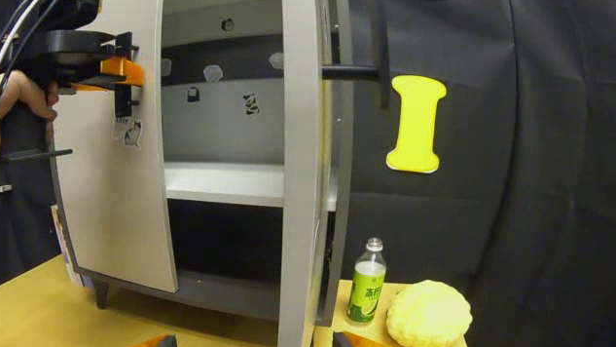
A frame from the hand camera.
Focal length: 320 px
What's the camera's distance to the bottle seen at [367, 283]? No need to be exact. Looks like 56 centimetres.
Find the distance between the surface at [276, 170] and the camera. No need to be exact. I'd say 62 centimetres.
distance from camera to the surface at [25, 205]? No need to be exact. Around 78 centimetres.
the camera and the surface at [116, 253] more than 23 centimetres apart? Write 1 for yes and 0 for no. 1
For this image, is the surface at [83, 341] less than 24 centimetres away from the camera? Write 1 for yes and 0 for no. 0
